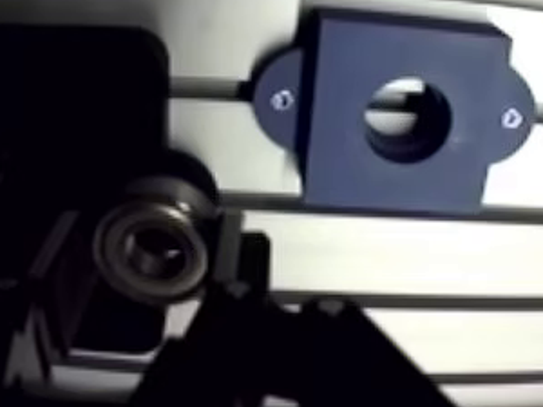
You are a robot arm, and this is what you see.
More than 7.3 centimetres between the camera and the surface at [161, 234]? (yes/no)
Yes

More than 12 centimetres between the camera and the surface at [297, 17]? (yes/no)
Yes

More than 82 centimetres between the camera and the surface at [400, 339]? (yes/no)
No

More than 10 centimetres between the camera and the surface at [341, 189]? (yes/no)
Yes

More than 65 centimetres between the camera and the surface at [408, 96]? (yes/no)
No

